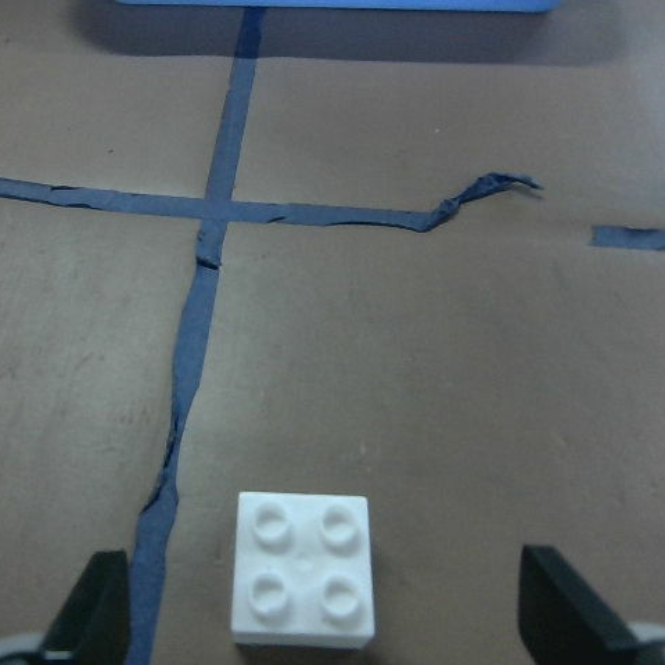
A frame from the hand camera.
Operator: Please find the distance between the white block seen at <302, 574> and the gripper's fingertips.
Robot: 12 mm
